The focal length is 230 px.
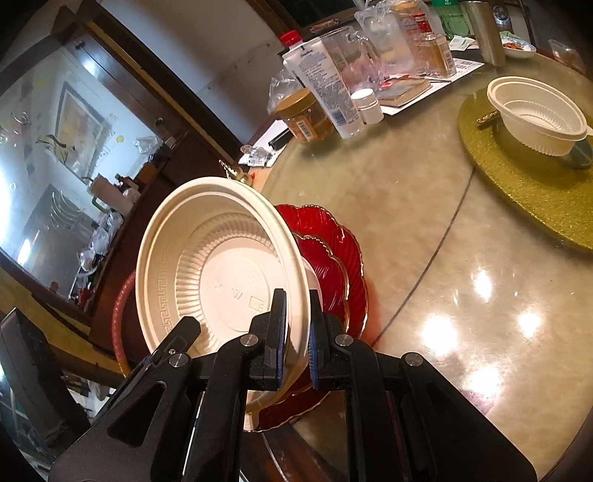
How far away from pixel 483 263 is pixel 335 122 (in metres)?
0.258

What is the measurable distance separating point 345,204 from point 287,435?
0.266 metres

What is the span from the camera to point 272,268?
0.144 metres

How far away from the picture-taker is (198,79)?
4.151 feet

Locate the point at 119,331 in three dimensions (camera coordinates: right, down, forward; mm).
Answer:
(-679, 348, 652)

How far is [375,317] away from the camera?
0.185 metres

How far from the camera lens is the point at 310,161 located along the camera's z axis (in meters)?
0.369

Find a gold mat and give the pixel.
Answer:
(526,185)

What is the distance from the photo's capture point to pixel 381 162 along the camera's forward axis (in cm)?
27.8

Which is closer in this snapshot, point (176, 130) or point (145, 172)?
point (145, 172)

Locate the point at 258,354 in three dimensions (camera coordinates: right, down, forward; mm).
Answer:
(-13, 40, 75)

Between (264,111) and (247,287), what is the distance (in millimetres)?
1683

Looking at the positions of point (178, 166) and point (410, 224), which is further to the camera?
point (178, 166)

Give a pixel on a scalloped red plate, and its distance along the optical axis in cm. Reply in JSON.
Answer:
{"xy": [333, 255], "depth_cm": 16.8}

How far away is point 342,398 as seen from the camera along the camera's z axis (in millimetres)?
158

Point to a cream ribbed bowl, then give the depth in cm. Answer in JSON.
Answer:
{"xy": [222, 274], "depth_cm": 16.4}

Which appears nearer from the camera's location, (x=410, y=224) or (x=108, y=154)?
(x=410, y=224)

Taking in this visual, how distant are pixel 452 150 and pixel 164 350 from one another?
1.160 feet

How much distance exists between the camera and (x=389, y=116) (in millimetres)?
320

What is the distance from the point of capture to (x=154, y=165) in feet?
3.263
